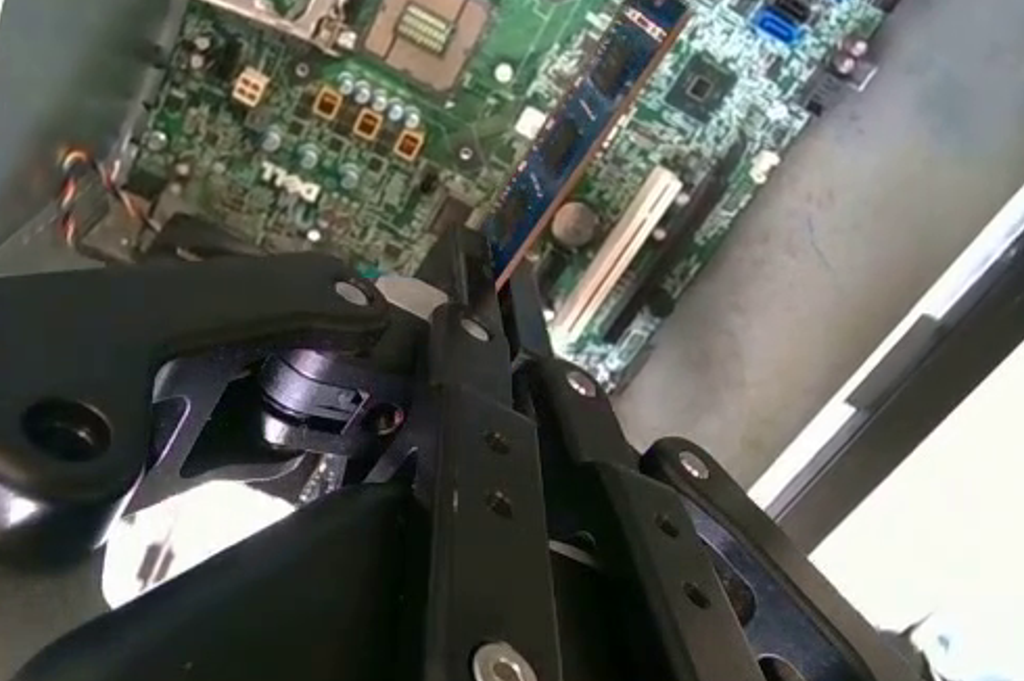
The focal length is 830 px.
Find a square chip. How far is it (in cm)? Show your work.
Position in the image: (429, 24)
Opposite edges: (381, 4), (472, 49)
Size in the image = √((472 − 381)² + (49 − 4)²) = 102 px
Real size ≈ 4.0 cm
Depth = focal length × real size ÷ size in the image = 830 × 4.0 ÷ 102 = 32.5 cm
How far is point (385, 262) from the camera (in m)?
0.375
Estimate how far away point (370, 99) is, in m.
0.338
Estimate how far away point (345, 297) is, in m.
0.116
